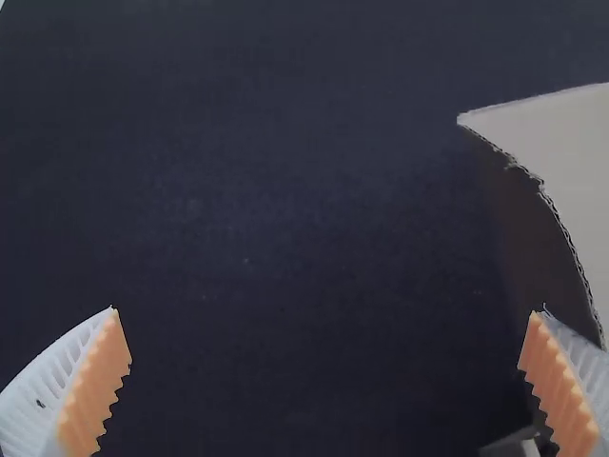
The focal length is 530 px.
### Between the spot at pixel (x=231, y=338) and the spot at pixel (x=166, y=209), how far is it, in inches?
about 4.1 inches

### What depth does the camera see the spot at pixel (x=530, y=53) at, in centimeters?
about 39.1 centimeters

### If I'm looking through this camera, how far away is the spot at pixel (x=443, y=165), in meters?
about 0.343 meters

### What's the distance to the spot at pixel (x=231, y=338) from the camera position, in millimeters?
about 298 millimeters

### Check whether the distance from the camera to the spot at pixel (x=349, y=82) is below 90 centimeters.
yes

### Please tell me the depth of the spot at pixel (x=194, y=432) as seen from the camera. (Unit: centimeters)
about 27.3 centimeters

